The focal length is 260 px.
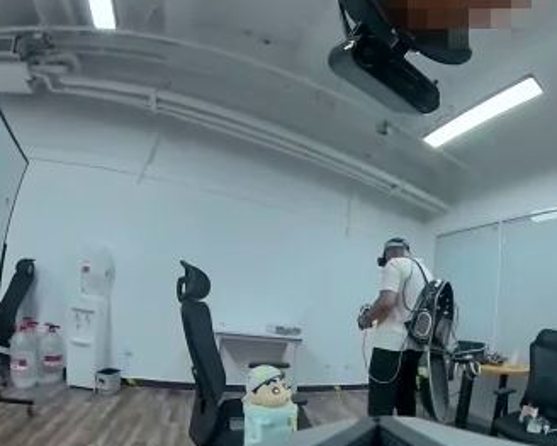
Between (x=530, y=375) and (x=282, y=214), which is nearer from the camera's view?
(x=530, y=375)

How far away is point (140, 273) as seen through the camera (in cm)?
243.0

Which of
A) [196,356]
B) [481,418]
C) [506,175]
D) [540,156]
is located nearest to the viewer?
[196,356]

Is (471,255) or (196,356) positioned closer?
(196,356)

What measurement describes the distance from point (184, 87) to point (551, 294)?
4.16 metres

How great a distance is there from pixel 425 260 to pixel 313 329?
182.1 cm

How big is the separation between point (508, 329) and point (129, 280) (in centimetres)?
365.9

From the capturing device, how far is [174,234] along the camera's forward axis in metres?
2.58

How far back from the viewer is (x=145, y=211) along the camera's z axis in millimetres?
2578

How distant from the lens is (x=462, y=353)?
4.331ft

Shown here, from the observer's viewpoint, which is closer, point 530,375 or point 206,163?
point 530,375

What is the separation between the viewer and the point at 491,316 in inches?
73.14

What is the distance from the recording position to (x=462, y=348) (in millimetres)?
1453

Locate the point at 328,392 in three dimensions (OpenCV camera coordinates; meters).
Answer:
(0.462, 1.878, 2.429)

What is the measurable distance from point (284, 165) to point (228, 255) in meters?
1.17

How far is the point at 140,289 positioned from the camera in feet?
7.86

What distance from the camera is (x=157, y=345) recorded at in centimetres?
230.1

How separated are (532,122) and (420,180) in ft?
5.29

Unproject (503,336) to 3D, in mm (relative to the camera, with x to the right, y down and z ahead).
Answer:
(2106, 1022, 1646)

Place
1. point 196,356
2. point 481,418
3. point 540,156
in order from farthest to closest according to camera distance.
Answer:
point 540,156 → point 481,418 → point 196,356

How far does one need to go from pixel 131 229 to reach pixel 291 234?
157.6 centimetres

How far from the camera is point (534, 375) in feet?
2.97

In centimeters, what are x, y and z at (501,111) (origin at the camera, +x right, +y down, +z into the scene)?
(159.7, -99.2, 148.7)
